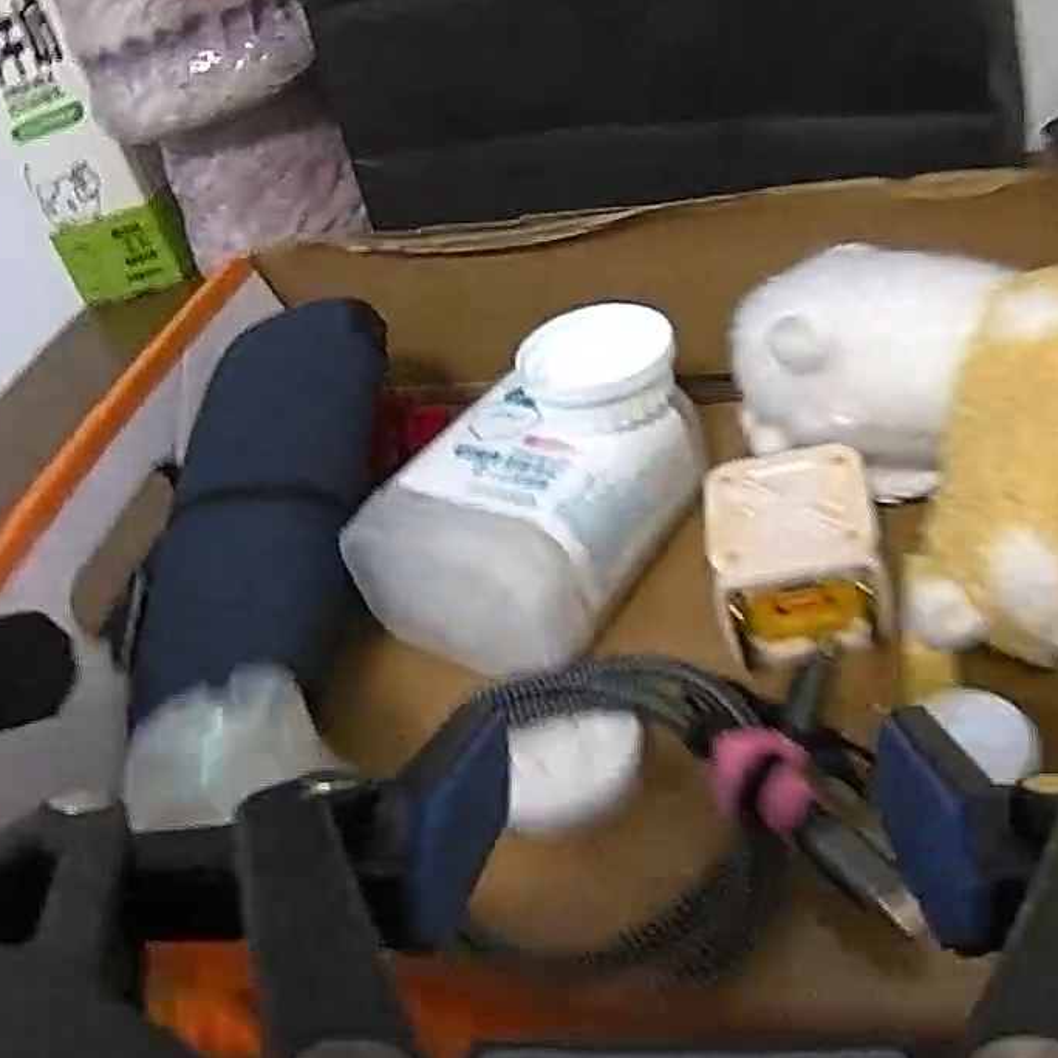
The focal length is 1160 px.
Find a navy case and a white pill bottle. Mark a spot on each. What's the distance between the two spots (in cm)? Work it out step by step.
Navy case: at (262, 505), depth ~ 28.7 cm
White pill bottle: at (540, 497), depth ~ 27.9 cm
Difference in the image plane ~ 7.6 cm
Depth difference = 28.7 - 27.9 = 0.8 cm
Straight-line distance = sqrt(difference in the image plane**2 + depth difference**2) = sqrt(7.6**2 + 0.8**2) = 7.6 cm
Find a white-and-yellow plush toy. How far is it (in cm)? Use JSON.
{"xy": [1020, 427], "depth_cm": 23.8}
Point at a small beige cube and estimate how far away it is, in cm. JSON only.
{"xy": [795, 543], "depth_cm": 26.4}
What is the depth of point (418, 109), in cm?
41.6
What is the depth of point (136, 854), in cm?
8.2
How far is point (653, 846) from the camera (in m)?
0.245
